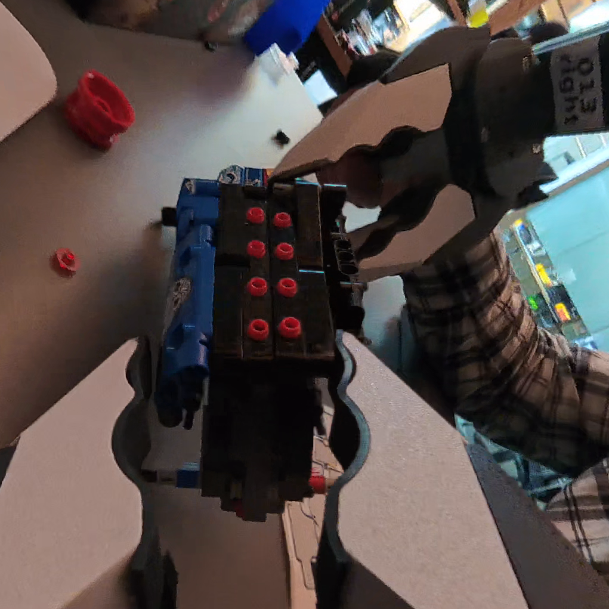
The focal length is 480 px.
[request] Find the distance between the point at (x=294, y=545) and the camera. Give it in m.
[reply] 0.233 metres
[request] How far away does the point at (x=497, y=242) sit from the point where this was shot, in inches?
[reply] 17.0 inches
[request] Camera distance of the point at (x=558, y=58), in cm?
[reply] 27.5 centimetres
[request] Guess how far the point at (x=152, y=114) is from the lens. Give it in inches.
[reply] 12.9 inches
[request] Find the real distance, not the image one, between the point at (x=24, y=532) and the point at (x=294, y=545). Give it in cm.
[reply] 19.6 centimetres
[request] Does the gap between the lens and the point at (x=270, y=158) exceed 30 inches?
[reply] no
